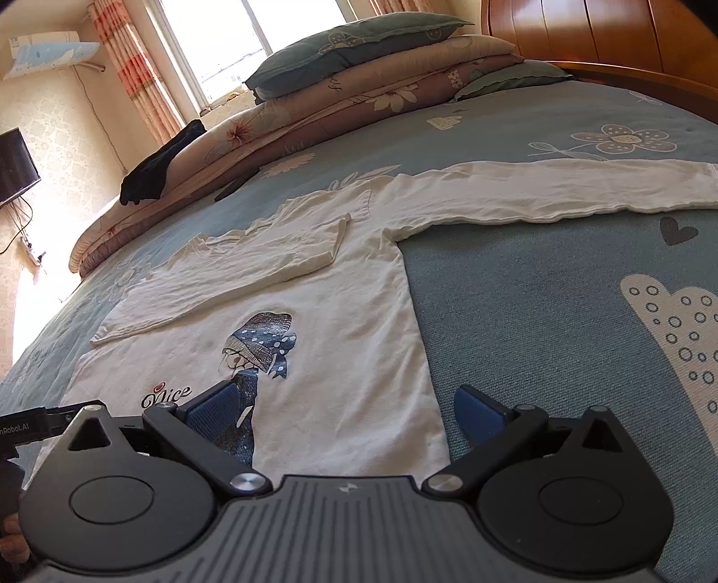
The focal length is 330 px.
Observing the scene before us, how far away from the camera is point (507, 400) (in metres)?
0.141

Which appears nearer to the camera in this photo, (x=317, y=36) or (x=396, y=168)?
(x=396, y=168)

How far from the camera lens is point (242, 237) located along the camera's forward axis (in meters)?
0.461

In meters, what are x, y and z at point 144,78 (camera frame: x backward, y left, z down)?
(-1.795, 1.598, -1.811)

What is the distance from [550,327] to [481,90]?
0.924 meters

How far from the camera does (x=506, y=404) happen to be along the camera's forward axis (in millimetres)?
140

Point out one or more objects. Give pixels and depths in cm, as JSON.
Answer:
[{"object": "blue floral bedspread", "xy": [560, 291], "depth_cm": 17.4}, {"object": "blue hat", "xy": [262, 341], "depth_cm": 24.7}]

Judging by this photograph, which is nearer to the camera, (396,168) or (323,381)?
(323,381)

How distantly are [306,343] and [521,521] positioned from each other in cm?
19.5

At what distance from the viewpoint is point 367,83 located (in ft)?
2.672

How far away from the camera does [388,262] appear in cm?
26.1

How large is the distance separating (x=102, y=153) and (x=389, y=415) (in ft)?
9.502

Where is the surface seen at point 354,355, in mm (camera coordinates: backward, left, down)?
(-201, -4, 29)

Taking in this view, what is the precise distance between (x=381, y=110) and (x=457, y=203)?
741 millimetres

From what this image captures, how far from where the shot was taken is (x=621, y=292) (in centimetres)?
15.1

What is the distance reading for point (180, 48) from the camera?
187.2 cm

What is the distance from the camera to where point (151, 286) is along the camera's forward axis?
1.542 feet
